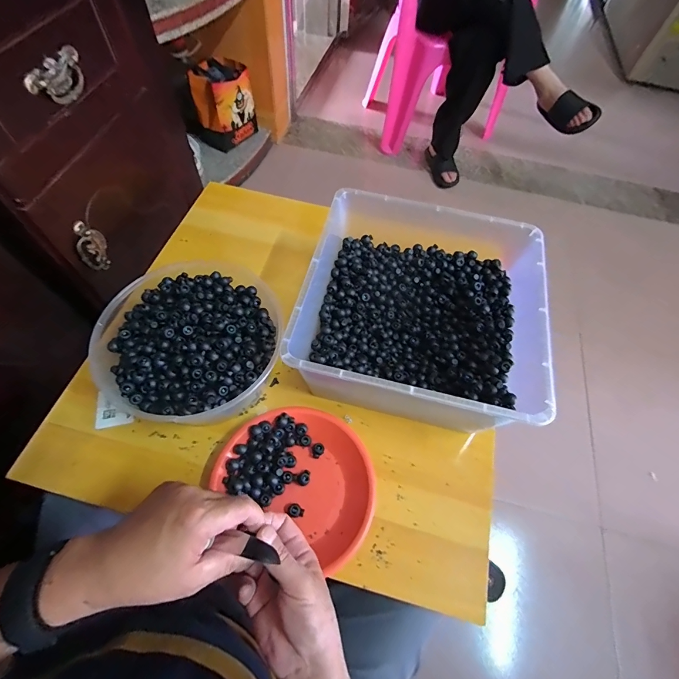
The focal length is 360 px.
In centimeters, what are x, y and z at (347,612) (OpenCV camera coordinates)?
(0.9, 31.5, 41.4)

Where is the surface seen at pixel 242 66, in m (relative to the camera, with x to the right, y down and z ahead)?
(-0.347, -0.975, 1.282)

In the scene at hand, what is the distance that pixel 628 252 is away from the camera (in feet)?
4.19

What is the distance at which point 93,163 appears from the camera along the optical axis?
0.52m

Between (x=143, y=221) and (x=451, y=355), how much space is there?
58.2cm

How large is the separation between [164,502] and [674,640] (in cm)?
111.1

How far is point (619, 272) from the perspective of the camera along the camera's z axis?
123.8 centimetres

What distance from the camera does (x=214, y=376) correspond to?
0.43 meters

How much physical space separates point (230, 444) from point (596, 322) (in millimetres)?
1226

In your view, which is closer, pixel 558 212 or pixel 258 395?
pixel 258 395

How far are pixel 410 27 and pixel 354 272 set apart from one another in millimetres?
1171

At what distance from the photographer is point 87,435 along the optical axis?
47.1 centimetres

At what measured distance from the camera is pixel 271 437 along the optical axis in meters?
0.46

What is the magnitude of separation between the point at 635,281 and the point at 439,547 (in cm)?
126.3

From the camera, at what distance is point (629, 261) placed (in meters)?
1.26

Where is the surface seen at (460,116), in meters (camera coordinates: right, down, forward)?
(0.443, -0.816, 1.310)

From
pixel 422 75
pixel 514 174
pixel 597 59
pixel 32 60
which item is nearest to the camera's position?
pixel 32 60

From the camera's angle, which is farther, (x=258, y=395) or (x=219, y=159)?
(x=219, y=159)

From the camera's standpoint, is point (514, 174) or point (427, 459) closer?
point (427, 459)

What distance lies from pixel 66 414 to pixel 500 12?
1.46 m

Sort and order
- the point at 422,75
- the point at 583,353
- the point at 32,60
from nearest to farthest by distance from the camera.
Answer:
the point at 32,60, the point at 583,353, the point at 422,75

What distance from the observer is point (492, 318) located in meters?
0.49

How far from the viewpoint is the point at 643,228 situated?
52.38 inches
